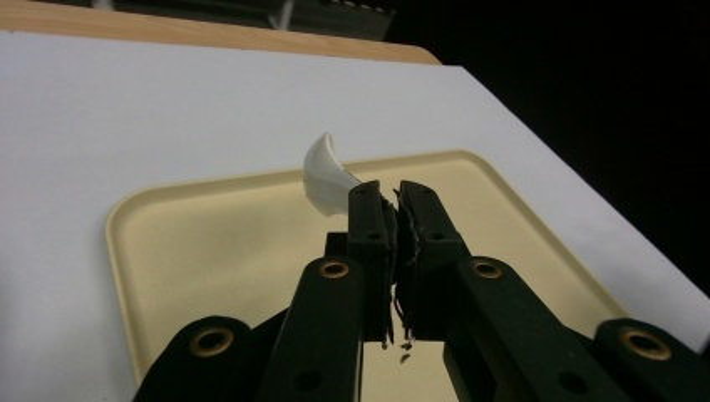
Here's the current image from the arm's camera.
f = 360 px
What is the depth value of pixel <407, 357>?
0.236 m, roughly.
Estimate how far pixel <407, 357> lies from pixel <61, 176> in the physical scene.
Just about 0.254 m.
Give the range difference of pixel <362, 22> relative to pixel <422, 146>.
Pixel <362, 22> is farther by 1.846 m.
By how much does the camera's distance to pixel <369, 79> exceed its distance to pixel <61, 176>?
Approximately 0.247 m.
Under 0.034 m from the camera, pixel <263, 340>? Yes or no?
no
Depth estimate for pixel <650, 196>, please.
I'd estimate 0.752 m.
